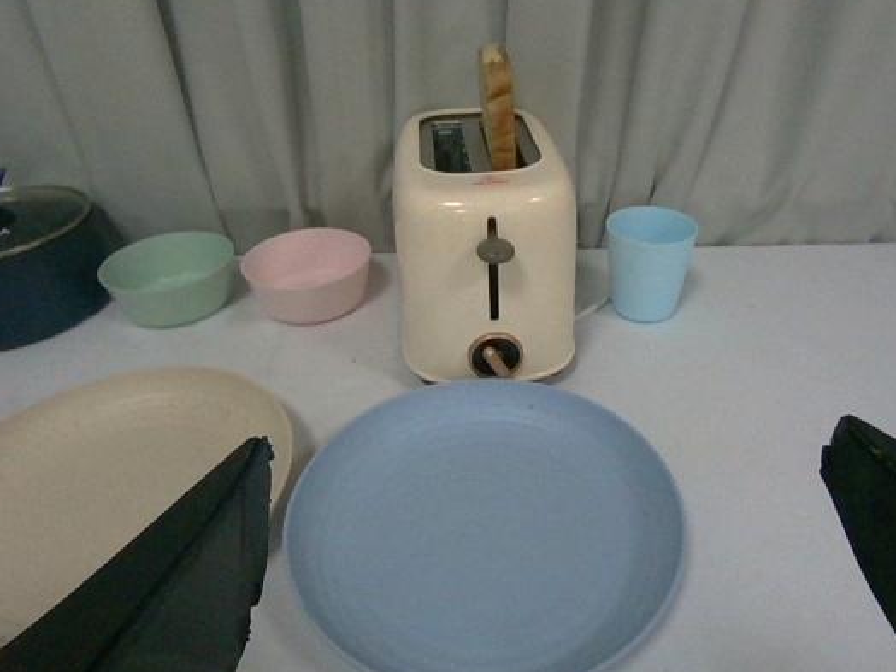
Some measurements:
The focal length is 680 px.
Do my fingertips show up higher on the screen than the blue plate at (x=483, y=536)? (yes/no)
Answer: yes
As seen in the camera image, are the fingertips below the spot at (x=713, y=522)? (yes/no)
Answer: no
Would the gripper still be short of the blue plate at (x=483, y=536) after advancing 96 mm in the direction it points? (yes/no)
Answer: yes
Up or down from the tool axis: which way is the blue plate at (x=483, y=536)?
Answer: down
